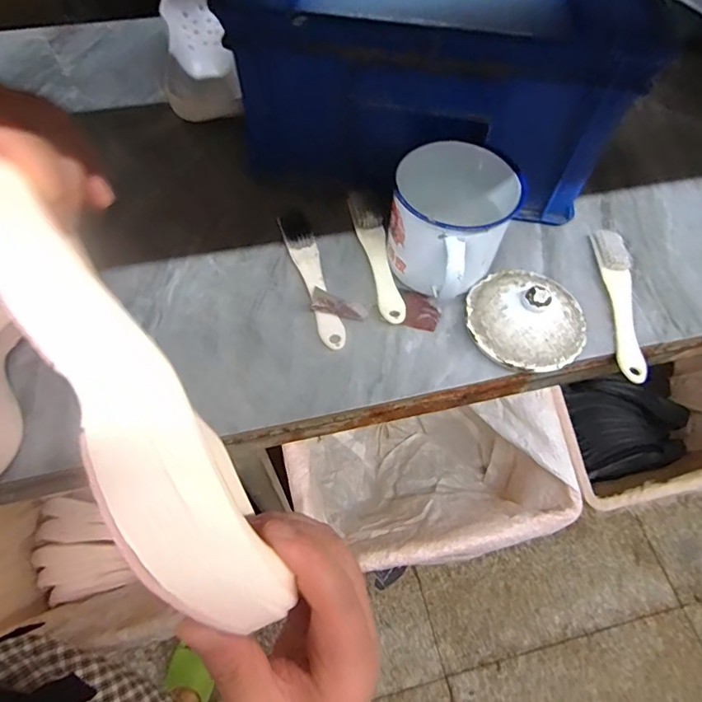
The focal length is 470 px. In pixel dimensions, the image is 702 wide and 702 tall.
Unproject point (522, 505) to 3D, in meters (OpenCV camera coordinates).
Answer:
(0.305, 0.274, 0.836)

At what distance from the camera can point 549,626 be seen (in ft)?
3.768

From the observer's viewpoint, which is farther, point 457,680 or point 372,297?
point 457,680

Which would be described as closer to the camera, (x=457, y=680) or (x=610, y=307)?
(x=610, y=307)

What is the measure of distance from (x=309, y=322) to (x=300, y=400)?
2.97 inches

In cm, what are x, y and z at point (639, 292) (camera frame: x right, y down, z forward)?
(27.7, -5.6, 45.2)

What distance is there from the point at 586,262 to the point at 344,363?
264 mm

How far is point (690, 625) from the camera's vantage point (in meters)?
1.167

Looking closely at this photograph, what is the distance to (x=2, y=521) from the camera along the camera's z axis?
3.002 feet

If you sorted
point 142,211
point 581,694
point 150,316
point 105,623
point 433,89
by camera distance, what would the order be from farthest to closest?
point 581,694 > point 105,623 > point 142,211 > point 150,316 > point 433,89

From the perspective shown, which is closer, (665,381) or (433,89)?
(433,89)

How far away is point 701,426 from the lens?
1.062 metres

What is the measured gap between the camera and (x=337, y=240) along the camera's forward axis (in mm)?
470

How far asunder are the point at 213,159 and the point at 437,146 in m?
0.271

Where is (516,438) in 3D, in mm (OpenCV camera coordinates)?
(291, 155, 832)

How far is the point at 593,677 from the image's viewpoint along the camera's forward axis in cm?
110.7

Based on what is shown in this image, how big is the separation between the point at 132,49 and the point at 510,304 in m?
0.612

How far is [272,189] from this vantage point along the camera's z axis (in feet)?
1.651

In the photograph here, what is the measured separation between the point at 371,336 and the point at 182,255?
203 mm

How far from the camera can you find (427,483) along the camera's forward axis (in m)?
1.038

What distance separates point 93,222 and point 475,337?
38.2cm

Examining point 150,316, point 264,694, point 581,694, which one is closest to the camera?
point 264,694

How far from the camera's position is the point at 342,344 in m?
0.407
